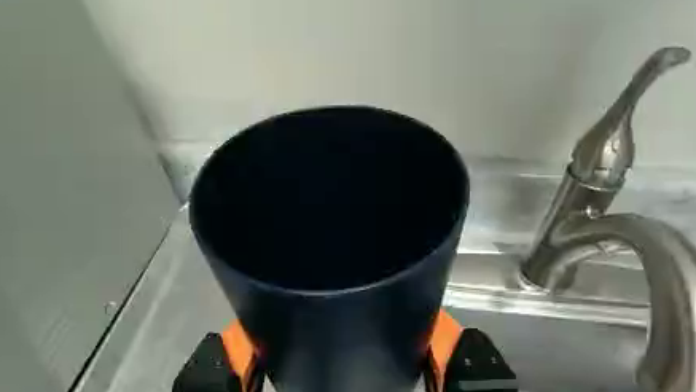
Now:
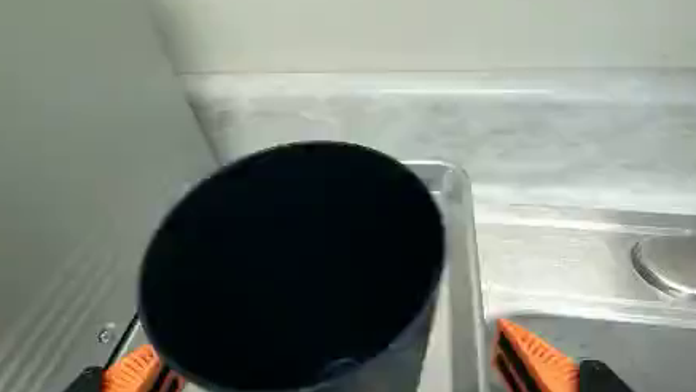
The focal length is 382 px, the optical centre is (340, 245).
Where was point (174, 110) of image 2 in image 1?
[152, 171]
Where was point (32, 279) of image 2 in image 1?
[74, 273]
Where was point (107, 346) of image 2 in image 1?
[109, 316]
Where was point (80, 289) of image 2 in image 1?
[96, 280]
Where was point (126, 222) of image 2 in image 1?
[122, 241]
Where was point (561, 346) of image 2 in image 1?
hidden
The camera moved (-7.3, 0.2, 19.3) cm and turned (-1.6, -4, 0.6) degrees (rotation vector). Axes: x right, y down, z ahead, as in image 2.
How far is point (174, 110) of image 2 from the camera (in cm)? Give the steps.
Same point in image 1: (152, 171)
Lens distortion: small
Corrected for the turn = (152, 171) rotated by (1.6, 4, -0.6) degrees = (182, 164)
Disparity in y = 164 − 110 = 54 px
Pixels from centre = 164 − 245 = -81 px
Depth = (focal length × move down − pixels from centre × move ahead) ÷ disparity = (382 × 0.2 − (-81) × 19.3) ÷ 54 = (76.4 − (-1563.3)) ÷ 54 = 1639.7 ÷ 54 = 30.4 cm
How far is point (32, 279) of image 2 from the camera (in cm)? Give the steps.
Same point in image 1: (74, 273)
Lens distortion: small
Corrected for the turn = (74, 273) rotated by (1.6, 4, -0.6) degrees = (112, 264)
Disparity in x = 112 − 32 = 80 px
Pixels from centre = 112 − 340 = -228 px
Depth = (focal length × move right − pixels from centre × move ahead) ÷ disparity = (382 × (-7.3) − (-228) × 19.3) ÷ 80 = (-2788.6 − (-4400.4)) ÷ 80 = 1611.8 ÷ 80 = 20.1 cm
